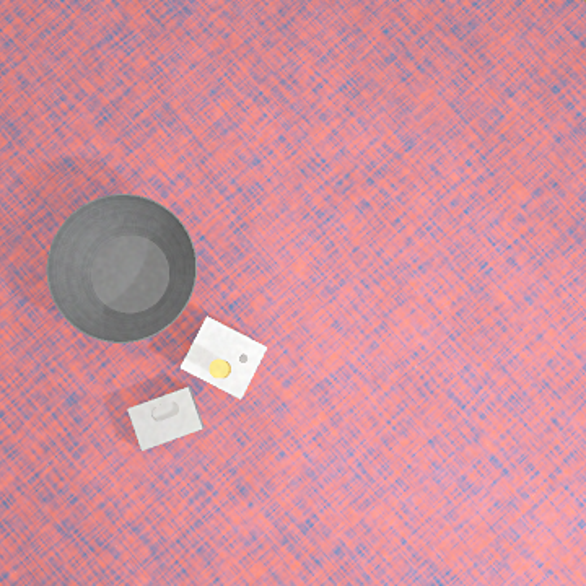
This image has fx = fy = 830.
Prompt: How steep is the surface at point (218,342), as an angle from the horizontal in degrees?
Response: 0

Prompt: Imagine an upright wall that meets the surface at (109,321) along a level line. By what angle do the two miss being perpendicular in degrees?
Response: 53

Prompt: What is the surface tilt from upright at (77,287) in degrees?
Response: 37

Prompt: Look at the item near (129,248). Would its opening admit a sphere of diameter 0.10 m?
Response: Yes

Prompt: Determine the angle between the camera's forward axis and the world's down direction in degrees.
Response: 6

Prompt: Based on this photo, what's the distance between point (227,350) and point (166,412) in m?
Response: 0.09

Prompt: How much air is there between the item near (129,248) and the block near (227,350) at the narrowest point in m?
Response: 0.03

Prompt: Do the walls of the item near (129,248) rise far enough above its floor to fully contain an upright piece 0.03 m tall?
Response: Yes

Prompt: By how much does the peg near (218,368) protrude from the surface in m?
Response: 0.06

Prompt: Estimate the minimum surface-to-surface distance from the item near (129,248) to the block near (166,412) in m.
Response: 0.07

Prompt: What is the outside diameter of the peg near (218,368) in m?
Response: 0.02

